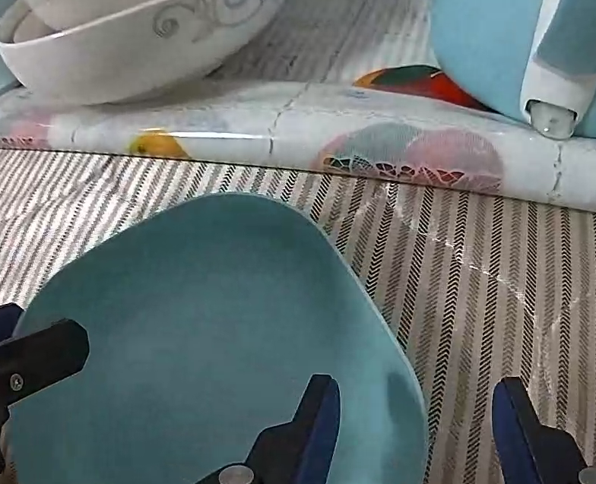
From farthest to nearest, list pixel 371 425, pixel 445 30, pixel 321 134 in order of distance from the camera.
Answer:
pixel 445 30 → pixel 321 134 → pixel 371 425

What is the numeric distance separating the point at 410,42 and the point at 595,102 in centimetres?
13.0

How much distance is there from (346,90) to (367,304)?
126mm

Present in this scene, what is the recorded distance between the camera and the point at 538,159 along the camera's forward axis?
0.170 meters

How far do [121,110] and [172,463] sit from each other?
0.589 ft

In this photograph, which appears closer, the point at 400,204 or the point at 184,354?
the point at 184,354

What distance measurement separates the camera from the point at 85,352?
0.504 ft

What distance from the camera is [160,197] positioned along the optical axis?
22.4cm

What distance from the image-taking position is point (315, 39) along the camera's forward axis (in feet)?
0.923

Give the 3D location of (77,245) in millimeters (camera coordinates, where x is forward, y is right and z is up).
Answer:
(218, -112, 0)

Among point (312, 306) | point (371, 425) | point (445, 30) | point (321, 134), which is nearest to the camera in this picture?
point (371, 425)

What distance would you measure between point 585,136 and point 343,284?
0.440 ft

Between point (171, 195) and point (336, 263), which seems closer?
point (336, 263)

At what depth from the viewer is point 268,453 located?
87 mm

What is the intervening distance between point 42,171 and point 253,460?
0.241m

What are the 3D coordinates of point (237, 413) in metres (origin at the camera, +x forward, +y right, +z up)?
(0.155, -0.023, -0.058)

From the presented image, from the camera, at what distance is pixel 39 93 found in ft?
0.770

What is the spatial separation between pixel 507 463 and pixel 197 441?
0.106 metres

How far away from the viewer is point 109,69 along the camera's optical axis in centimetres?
20.7

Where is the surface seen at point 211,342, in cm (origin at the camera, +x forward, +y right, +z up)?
(16.9, -3.3, -3.6)

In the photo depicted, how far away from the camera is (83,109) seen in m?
0.247

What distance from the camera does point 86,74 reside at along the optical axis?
20.9cm

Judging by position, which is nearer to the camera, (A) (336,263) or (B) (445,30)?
(A) (336,263)
